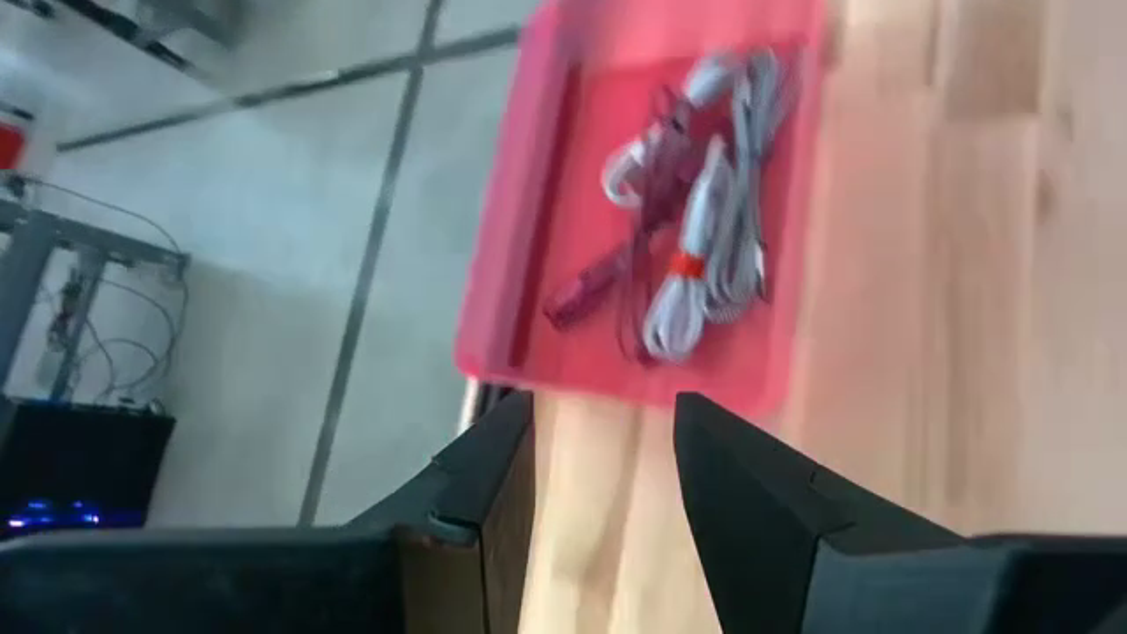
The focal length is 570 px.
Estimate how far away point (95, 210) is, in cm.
292.2
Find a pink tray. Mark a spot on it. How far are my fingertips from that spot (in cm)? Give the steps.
Where the fingertips would meet: at (620, 421), depth ≈ 11.0 cm
Pink tray: at (608, 50), depth ≈ 39.5 cm
Ahead = object depth - fingertip depth = 39.5 - 11.0 = 28.5 cm
Right of the fingertips ≈ 1.8 cm
Down from the fingertips ≈ -20.8 cm
Total distance = sqrt(ahead^2 + right^2 + down^2) = sqrt(28.5^2 + 1.8^2 + (-20.8)^2) = 35.3 cm
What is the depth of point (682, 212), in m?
0.346
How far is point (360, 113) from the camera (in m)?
2.047
